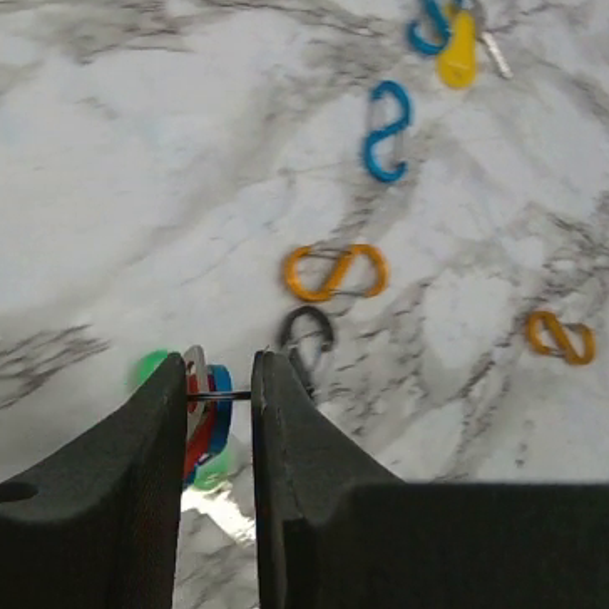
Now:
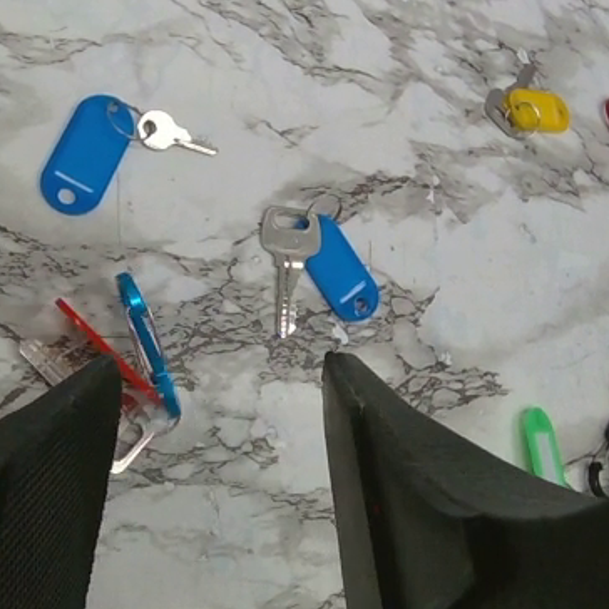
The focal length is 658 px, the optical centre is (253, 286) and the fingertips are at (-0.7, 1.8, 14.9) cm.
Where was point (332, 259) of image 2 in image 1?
out of view
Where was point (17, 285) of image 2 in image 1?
out of view
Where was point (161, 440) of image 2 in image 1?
out of view
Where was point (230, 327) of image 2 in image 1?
out of view
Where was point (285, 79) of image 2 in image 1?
out of view
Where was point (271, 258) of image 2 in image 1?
out of view
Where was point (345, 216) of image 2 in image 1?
out of view
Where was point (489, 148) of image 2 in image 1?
[3, 0]
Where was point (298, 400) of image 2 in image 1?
out of view
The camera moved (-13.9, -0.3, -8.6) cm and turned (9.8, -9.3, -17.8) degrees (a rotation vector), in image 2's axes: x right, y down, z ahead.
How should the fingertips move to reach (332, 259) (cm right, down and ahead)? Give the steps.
Match in image 1: out of view, so can't triangulate
Depth by eye ≈ 26.7 cm
Right of the camera = (x − centre x) × depth ÷ focal length = (332 − 253) × 26.7 ÷ 658 = 3.2 cm
Down from the camera = (y − centre y) × depth ÷ focal length = (259 − 286) × 26.7 ÷ 658 = -1.1 cm
Offset = (right, down, depth) − fingertips = (3.2, -1.1, 26.7) − (-0.7, 1.8, 14.9) = (3.9, -2.9, 11.8) cm
If I closed now, would that point be between the fingertips? no
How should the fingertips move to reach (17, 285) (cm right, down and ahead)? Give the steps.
Match in image 1: out of view, so can't triangulate
Depth by eye ≈ 21.7 cm
Right of the camera = (x − centre x) × depth ÷ focal length = (17 − 253) × 21.7 ÷ 658 = -7.8 cm
Down from the camera = (y − centre y) × depth ÷ focal length = (285 − 286) × 21.7 ÷ 658 = 0.0 cm
Offset = (right, down, depth) − fingertips = (-7.8, 0.0, 21.7) − (-0.7, 1.8, 14.9) = (-7.1, -1.8, 6.8) cm
If I closed now, would that point be between the fingertips? no
